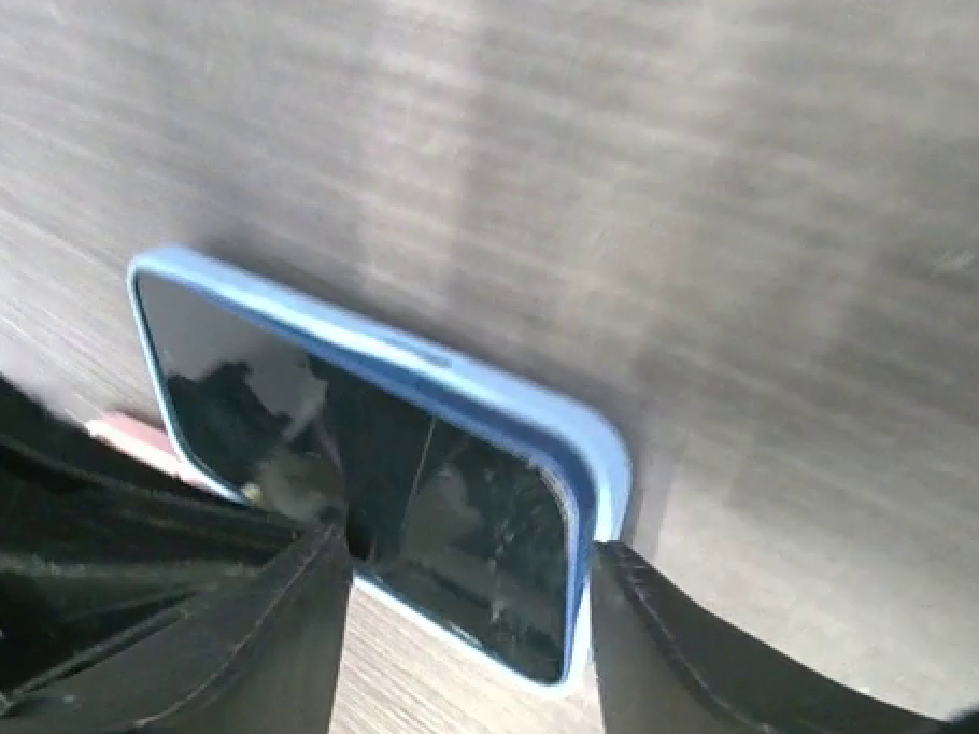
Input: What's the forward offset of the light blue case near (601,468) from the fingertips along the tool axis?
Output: Approx. 2.0 centimetres
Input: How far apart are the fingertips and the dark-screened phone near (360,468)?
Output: Approx. 6.4 centimetres
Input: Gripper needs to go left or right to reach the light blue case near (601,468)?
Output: Right
